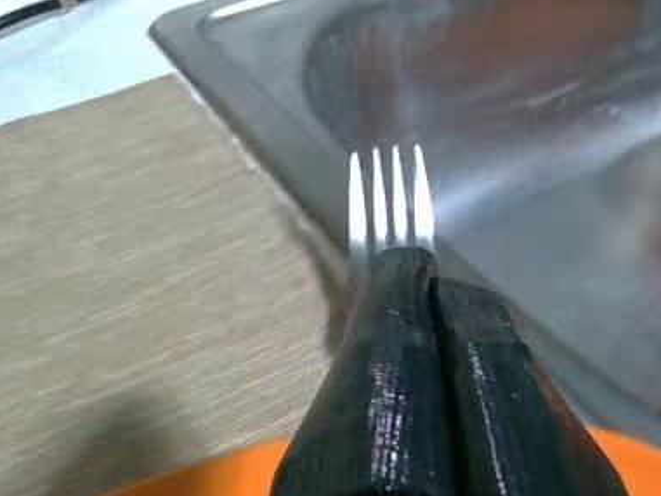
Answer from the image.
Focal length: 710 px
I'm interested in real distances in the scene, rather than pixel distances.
Euclidean the spot at <124, 222>–the spot at <132, 167> = 34 mm
farther from lens, the spot at <595, 456> or the spot at <124, 222> = the spot at <124, 222>
spatial distance the spot at <398, 269> to the spot at <181, 316> = 136 mm
estimated depth of the spot at <606, 462> = 67 mm
camera range to the spot at <398, 269> = 94 mm
